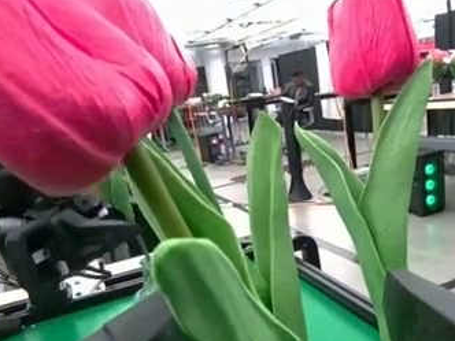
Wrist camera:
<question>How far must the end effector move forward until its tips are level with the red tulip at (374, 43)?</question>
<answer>about 72 mm</answer>
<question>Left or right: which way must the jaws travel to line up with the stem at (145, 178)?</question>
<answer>left</answer>
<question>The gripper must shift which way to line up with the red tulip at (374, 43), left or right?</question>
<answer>right</answer>
